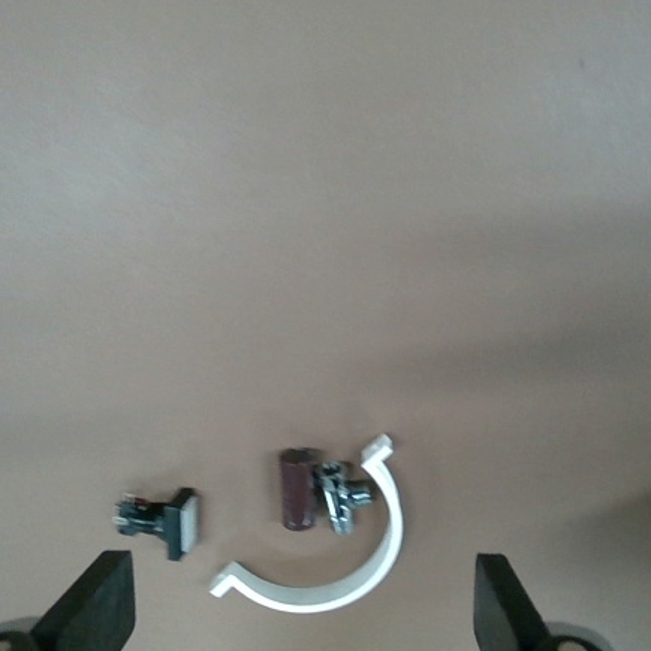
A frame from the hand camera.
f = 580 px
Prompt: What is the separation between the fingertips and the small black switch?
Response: 33.0 centimeters

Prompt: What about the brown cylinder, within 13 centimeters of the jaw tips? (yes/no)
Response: No

